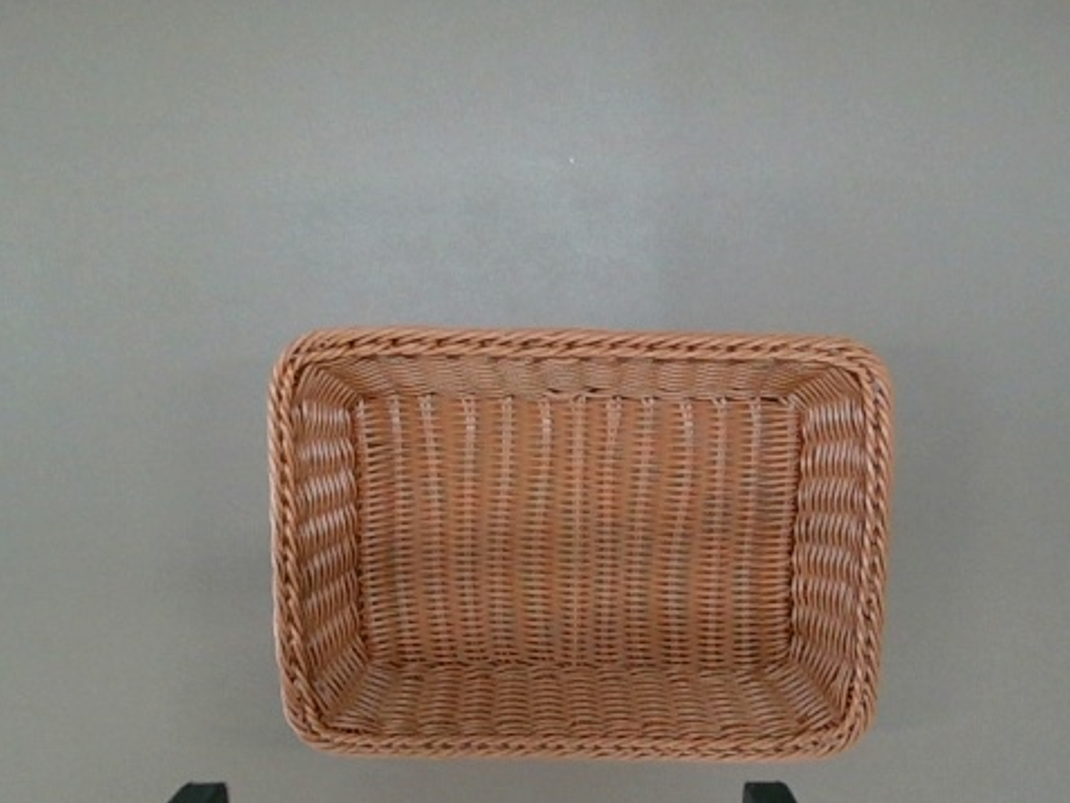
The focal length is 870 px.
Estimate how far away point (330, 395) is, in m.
0.51
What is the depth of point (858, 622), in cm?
50.1
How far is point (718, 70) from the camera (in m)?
0.51
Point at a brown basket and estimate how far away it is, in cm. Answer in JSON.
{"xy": [559, 541], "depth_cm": 54.4}
